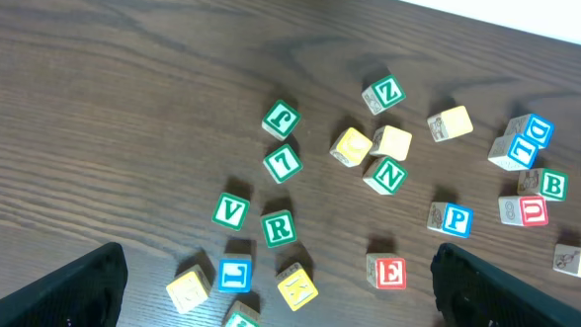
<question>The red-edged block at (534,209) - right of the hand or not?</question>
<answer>Yes.</answer>
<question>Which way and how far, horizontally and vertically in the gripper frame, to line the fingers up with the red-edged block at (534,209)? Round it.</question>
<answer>Right: 11 inches, then down: 5 inches.</answer>
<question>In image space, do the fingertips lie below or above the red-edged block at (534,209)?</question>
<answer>Below.</answer>
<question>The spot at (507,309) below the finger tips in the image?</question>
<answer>Yes.</answer>
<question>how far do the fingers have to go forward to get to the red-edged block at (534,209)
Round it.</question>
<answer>About 8 inches.</answer>
